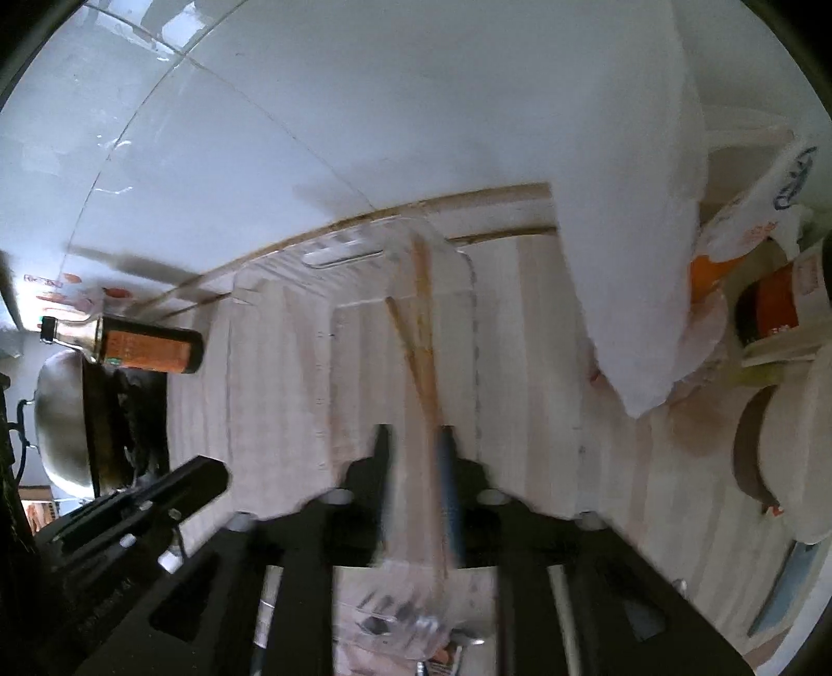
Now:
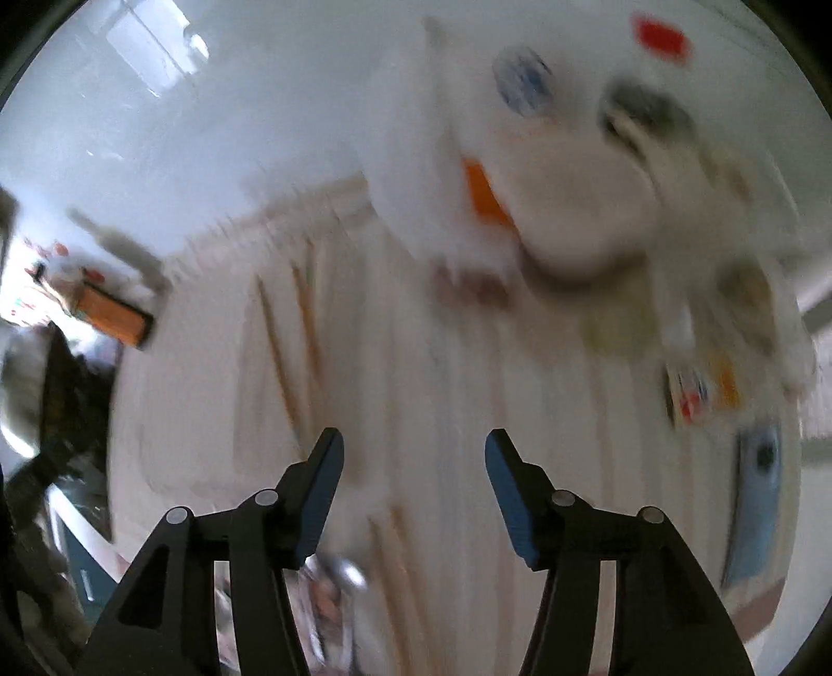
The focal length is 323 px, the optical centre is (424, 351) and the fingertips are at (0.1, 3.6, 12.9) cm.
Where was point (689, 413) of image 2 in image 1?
[776, 512]
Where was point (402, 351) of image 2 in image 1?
[545, 430]
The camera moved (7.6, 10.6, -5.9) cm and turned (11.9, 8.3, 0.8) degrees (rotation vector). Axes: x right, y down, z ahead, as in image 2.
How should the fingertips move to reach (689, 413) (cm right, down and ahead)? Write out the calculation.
Match in image 1: (776, 512)
Lens distortion: too large to triangulate
Depth by eye ≈ 18.4 cm
Right of the camera ≈ 20.5 cm
Down from the camera ≈ 4.8 cm
From the fingertips = (right, down, depth) - fingertips = (20.5, 4.8, 18.4) - (0.1, 3.6, 12.9) = (20.4, 1.2, 5.5) cm
If I closed now, would that point be between the fingertips? no
